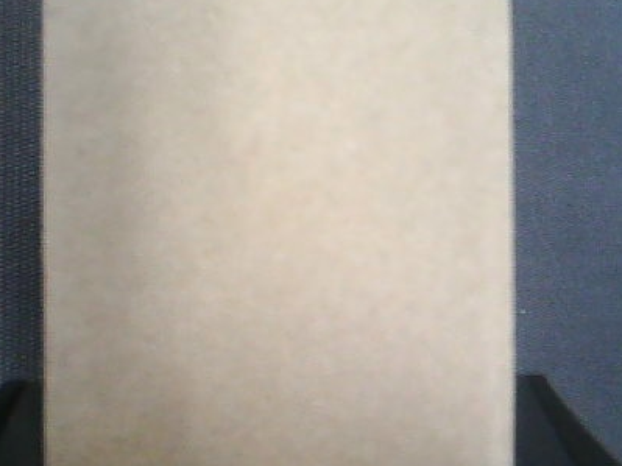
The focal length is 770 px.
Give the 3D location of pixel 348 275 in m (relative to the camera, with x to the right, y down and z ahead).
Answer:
(0.004, 0.004, 0.081)

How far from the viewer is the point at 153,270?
80 mm

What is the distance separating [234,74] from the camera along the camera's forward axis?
8.1 cm

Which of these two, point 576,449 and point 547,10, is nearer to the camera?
point 576,449

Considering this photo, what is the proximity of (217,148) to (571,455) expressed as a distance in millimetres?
51

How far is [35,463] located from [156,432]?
0.055 feet

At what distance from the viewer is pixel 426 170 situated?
0.270 feet

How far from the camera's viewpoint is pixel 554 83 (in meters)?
0.28

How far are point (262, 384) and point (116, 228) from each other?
0.02 m

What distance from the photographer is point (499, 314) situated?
8.2cm

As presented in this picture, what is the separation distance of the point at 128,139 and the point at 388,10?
3.1 centimetres

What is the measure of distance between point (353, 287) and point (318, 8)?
0.03 meters

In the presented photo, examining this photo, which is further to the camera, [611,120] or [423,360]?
[611,120]

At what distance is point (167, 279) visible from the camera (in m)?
0.08

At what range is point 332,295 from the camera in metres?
0.08

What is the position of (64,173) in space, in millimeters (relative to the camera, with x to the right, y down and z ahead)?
(-26, -6, 81)

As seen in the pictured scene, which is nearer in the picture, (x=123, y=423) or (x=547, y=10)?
(x=123, y=423)

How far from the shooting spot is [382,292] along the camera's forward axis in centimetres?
8.1

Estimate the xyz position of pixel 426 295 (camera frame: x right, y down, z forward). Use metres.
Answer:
(0.012, 0.006, 0.081)

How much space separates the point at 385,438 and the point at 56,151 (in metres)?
0.04

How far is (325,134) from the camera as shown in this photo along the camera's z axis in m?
0.08
